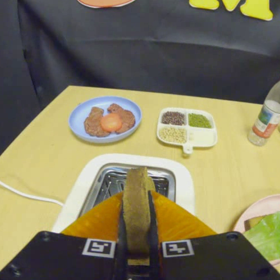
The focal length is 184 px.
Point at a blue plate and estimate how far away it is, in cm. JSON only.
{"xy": [77, 117], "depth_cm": 50.2}
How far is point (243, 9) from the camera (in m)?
0.529
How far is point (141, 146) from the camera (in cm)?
44.4
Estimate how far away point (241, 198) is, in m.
0.303
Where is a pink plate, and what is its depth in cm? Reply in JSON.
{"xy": [272, 202], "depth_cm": 26.4}
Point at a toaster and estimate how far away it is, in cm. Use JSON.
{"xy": [183, 177], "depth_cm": 17.5}
